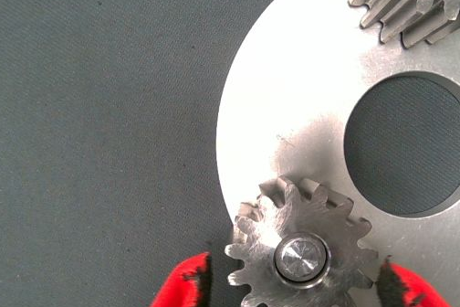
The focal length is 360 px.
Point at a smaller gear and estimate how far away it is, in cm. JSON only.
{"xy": [297, 238], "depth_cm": 9.2}
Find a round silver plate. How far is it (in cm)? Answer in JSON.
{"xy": [305, 66], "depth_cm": 12.0}
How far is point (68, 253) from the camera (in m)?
0.131
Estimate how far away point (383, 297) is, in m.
0.093
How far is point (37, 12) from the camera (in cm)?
12.4
